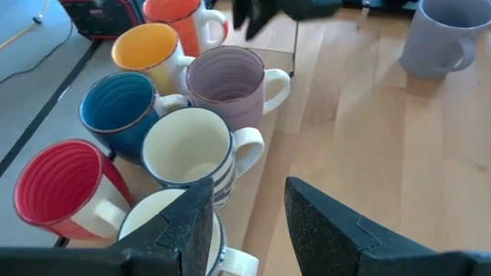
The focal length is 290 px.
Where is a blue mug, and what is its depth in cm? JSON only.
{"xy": [122, 107], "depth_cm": 35.9}
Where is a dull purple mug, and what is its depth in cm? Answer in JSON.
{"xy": [229, 78], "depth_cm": 34.7}
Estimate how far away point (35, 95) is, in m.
1.86
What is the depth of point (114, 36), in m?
2.01
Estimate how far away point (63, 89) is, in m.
1.86
